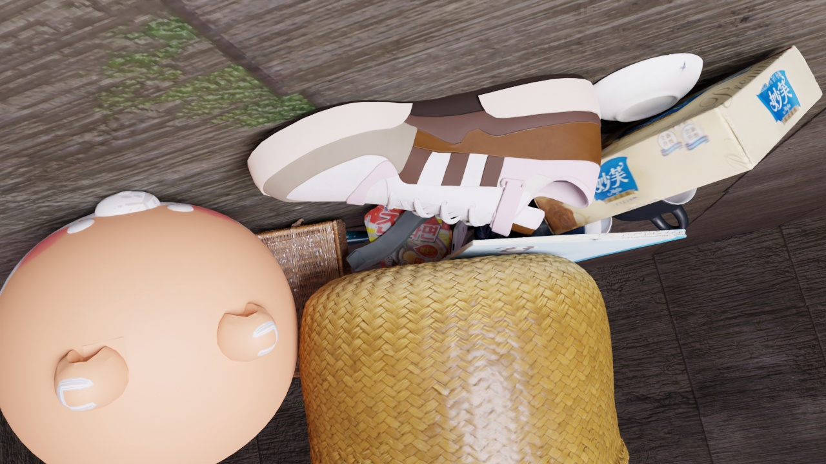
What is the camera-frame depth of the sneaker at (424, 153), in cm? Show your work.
Edge pixels: (255, 184), (600, 138)
Physical size parallel to the image plane ≈ 28.8 cm
Apparent size = √((600 - 255)² + (184 - 138)²) = 348 px
Focal length ≈ 590 px
Distance = focal length · physical size / apparent size = 590 · 28.8 / 348 = 48.8 cm
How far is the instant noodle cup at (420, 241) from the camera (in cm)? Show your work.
Edge pixels: (366, 231), (452, 231)
Physical size parallel to the image plane ≈ 11.3 cm
Apparent size = 452 - 366 = 86 px
Distance = focal length · physical size / apparent size = 590 · 11.3 / 86 = 77.5 cm
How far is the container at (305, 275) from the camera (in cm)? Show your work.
Edge pixels: (258, 234), (299, 322)
Physical size parallel to the image plane ≈ 12.4 cm
Apparent size = √((299 - 258)² + (322 - 234)²) = 97 px
Distance = focal length · physical size / apparent size = 590 · 12.4 / 97 = 75.4 cm
